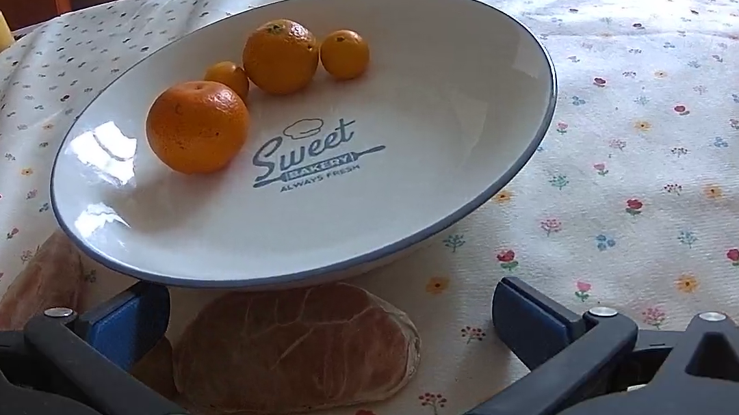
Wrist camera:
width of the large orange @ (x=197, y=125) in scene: 4.4 centimetres
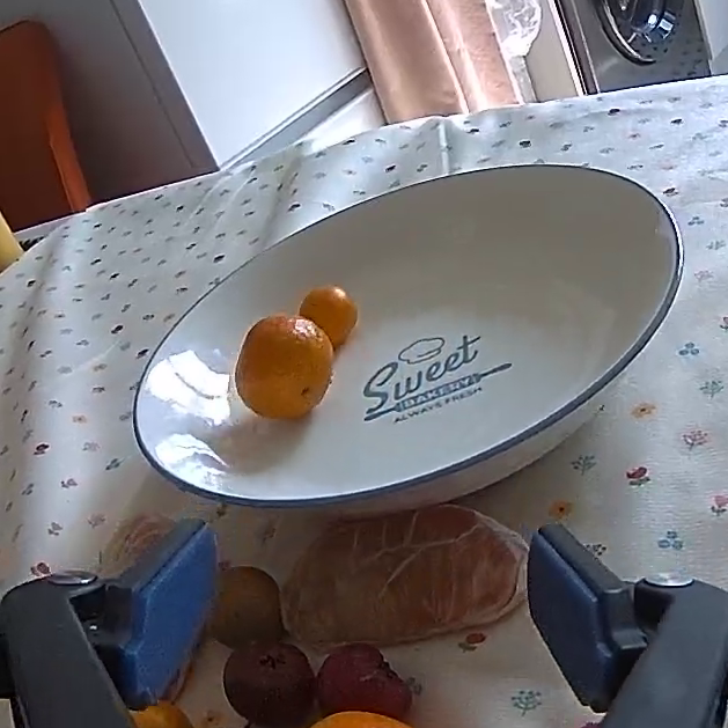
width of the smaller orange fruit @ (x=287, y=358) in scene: 3.6 centimetres
